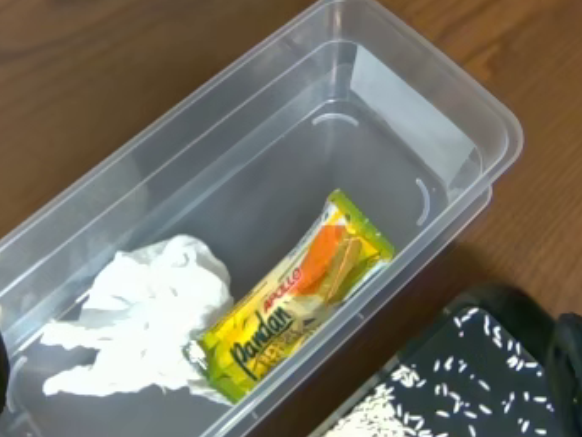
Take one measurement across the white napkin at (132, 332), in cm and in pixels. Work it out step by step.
Actual size ~ 8.2 cm
Endpoints: (130, 394), (136, 250)
Size in pixels = sqrt((136 - 130)**2 + (394 - 250)**2) = 144 px
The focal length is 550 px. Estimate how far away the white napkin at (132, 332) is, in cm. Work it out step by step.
Distance from the camera = focal length * actual size / size in pixels = 550 * 8.2 / 144 = 31.3 cm
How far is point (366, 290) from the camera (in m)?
0.31
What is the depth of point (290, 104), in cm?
35.5
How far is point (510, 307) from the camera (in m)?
0.33
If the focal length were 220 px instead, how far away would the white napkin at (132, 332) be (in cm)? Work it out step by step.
Distance from the camera = focal length * actual size / size in pixels = 220 * 8.2 / 144 = 12.5 cm
